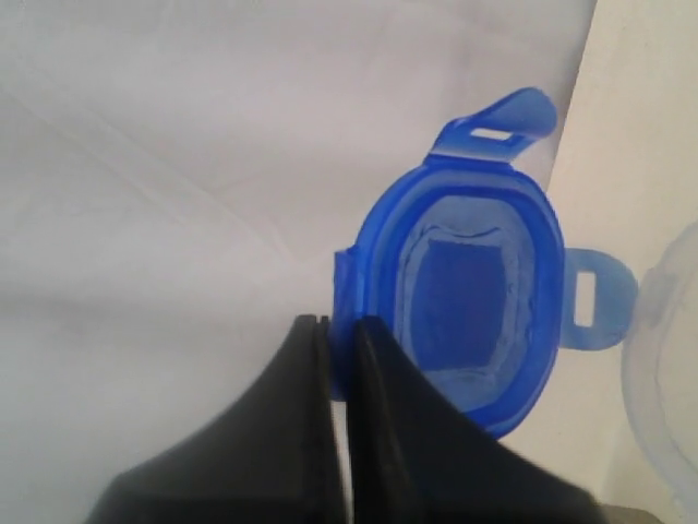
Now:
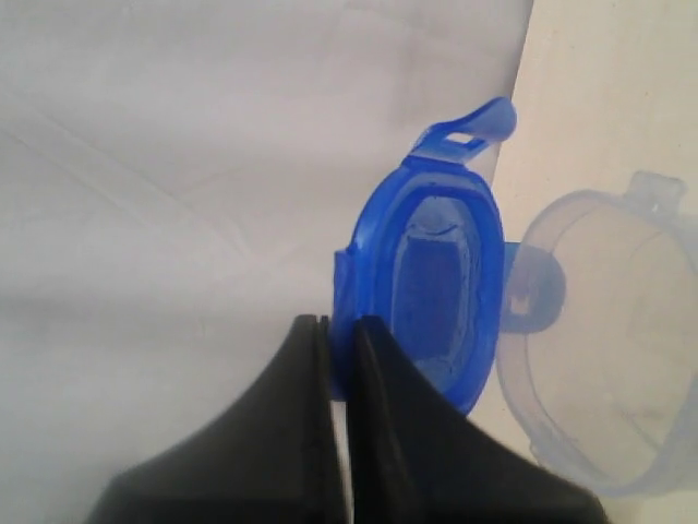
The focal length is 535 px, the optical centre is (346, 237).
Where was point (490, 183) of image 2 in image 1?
[544, 186]
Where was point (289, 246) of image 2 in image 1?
[332, 251]
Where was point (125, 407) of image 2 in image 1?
[158, 415]
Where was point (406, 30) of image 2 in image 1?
[462, 25]
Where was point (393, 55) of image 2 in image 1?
[447, 51]
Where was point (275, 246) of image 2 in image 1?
[317, 250]
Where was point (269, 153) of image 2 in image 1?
[315, 153]
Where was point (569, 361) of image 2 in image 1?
[640, 385]
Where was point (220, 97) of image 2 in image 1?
[266, 93]
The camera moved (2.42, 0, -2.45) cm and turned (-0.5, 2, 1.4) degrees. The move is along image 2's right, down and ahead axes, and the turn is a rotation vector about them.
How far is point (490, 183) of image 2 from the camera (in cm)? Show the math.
Match in image 1: (544, 186)
Lens distortion: small
With the camera's turn undone = (544, 186) rotated by (0.5, -2, -1.4) degrees = (522, 177)
Parallax in x = 522 - 490 = 32 px
Pixels from centre = 522 - 346 = 176 px
Depth = (focal length * move right - pixels from centre * move ahead) / parallax = (535 * 2.42 - 176 * (-2.45)) / 32 = (1294.7 - (-431.2)) / 32 = 1725.9 / 32 = 53.9 cm
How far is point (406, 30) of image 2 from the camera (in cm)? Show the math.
Match in image 1: (462, 25)
Lens distortion: small
With the camera's turn undone = (462, 25) rotated by (0.5, -2, -1.4) degrees = (438, 18)
Parallax in x = 438 - 406 = 32 px
Pixels from centre = 438 - 346 = 92 px
Depth = (focal length * move right - pixels from centre * move ahead) / parallax = (535 * 2.42 - 92 * (-2.45)) / 32 = (1294.7 - (-225.4)) / 32 = 1520.1 / 32 = 47.5 cm
